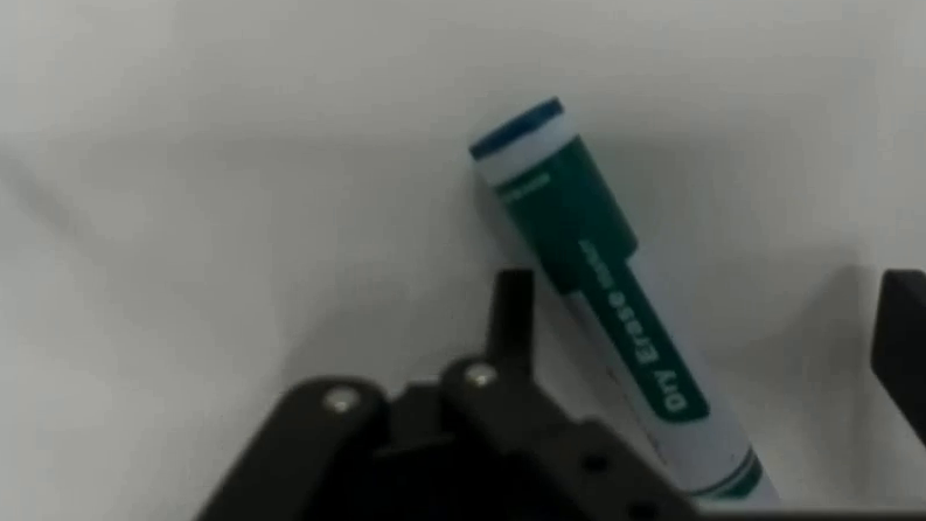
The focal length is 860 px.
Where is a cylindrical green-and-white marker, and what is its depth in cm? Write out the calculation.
Position in the image: (537, 167)
Endpoints: (509, 120), (730, 499)
Size in the image = sqrt((730 - 509)**2 + (499 - 120)**2) = 439 px
Physical size ~ 8.2 cm
Distance = focal length * physical size / size in the image = 860 * 8.2 / 439 = 16.1 cm
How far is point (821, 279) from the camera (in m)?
0.178
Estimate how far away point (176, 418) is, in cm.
17.8
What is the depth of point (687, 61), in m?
0.171
